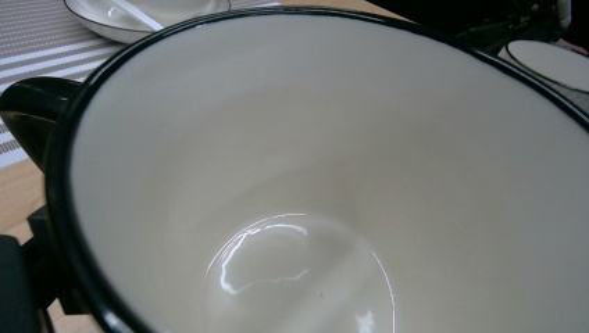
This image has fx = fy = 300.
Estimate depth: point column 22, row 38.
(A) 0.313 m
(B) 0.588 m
A

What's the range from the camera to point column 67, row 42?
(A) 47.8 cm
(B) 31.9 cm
B

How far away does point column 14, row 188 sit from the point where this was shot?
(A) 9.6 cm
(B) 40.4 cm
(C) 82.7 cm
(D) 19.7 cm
D

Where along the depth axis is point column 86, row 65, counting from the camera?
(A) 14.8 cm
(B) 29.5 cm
B

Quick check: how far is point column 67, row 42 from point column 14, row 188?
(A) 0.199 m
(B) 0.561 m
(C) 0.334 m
A

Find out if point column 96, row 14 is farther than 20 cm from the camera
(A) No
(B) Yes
B

